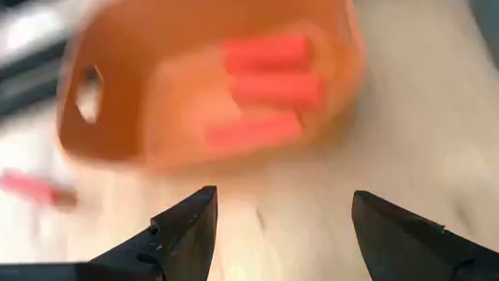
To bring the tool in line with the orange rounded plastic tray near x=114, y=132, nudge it left.
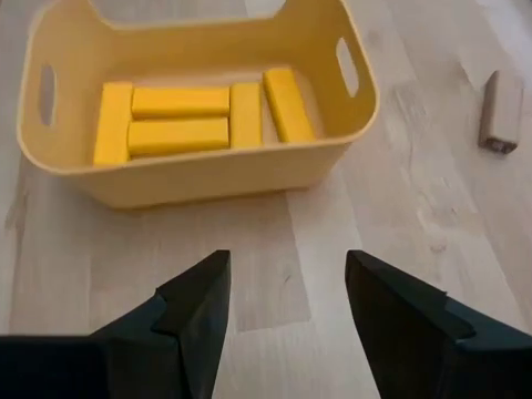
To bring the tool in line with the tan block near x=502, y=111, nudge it right.
